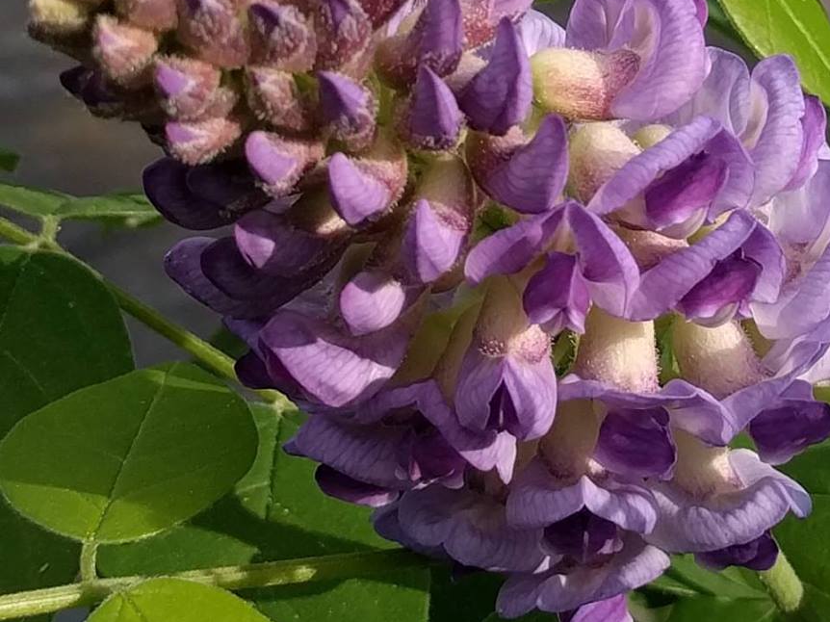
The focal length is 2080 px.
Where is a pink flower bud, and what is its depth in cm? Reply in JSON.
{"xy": [123, 51], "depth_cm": 19.5}
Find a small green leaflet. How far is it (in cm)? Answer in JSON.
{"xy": [775, 5], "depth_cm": 26.1}
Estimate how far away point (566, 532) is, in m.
0.218
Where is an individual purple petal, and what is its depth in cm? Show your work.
Pixel: (582, 582)
Opposite edges: (497, 605), (668, 558)
Apparent size = sqrt((668 - 497)^2 + (605 - 558)^2) = 177 px
True size ≈ 2.0 cm
Distance = focal length * true size / apparent size = 2080 * 2.0 / 177 = 23.5 cm
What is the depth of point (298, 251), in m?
0.208
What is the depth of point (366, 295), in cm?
20.9
